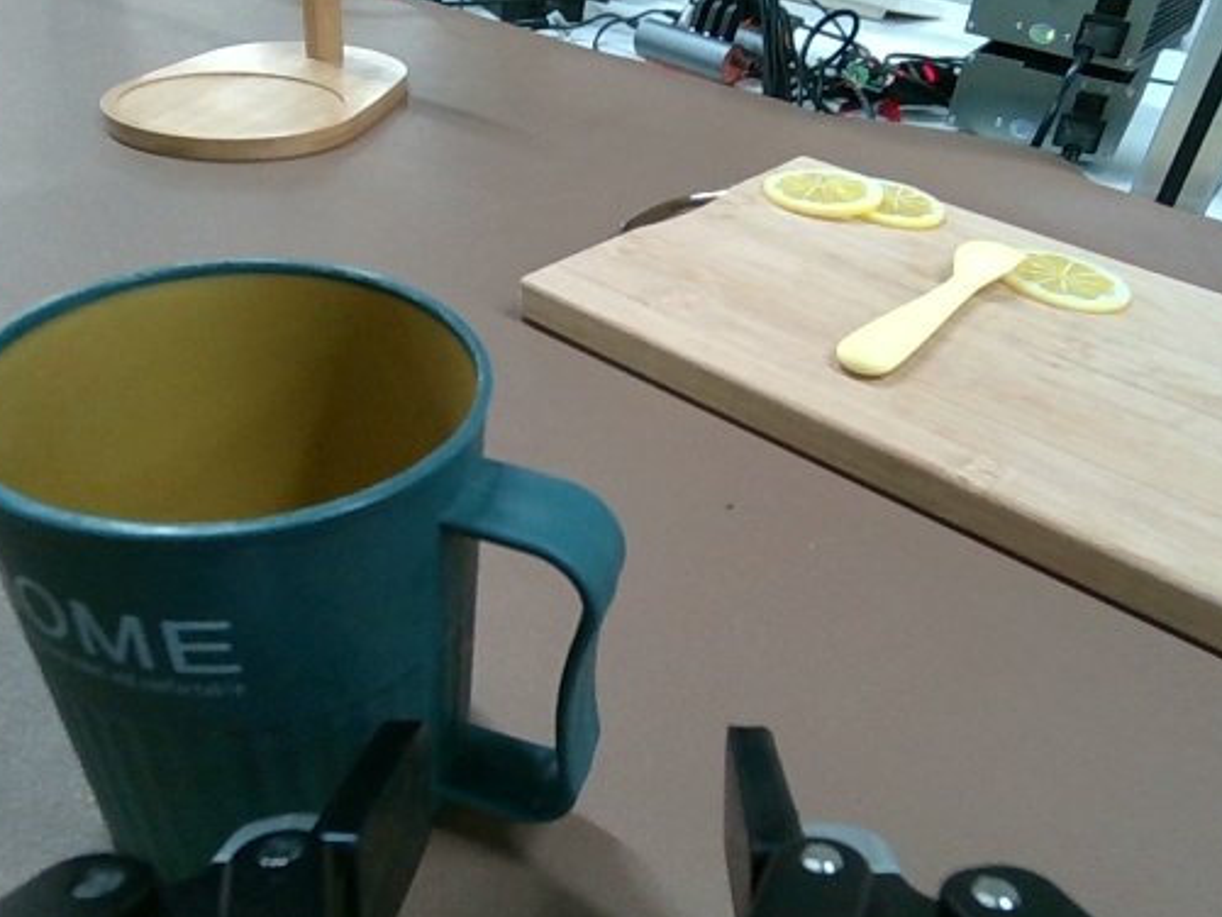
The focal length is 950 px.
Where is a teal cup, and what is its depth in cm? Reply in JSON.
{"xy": [232, 488], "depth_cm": 20.1}
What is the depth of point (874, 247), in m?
0.435
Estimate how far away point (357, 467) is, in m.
0.202
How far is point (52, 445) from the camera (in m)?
0.164
